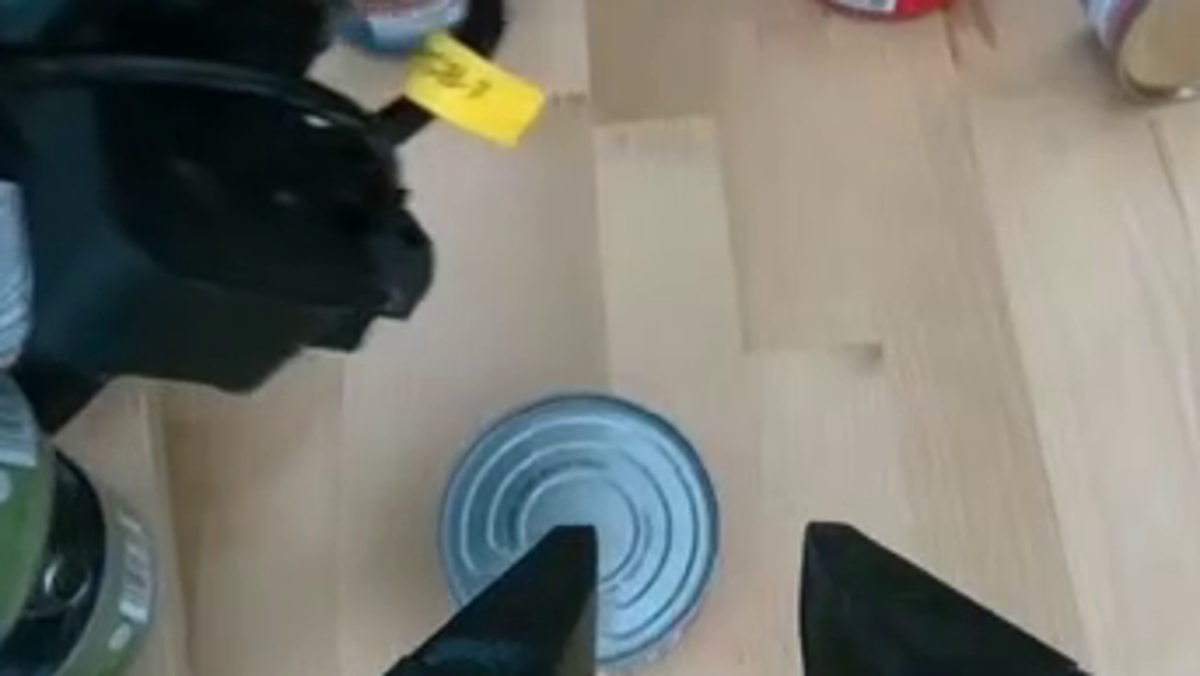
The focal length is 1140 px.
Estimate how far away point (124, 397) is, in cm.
35.0
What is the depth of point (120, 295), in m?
0.185
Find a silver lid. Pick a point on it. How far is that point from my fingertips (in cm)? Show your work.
Where the fingertips would meet: pixel (703, 578), depth ≈ 11.0 cm
Silver lid: pixel (582, 460), depth ≈ 34.8 cm
Forward = object depth - fingertip depth = 34.8 - 11.0 = 23.8 cm
Right of the fingertips ≈ -1.5 cm
Down from the fingertips ≈ 0.5 cm
Distance = √(forward² + right² + down²) = √(23.8² + (-1.5)² + 0.5²) = 23.9 cm
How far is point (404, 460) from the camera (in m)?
0.382
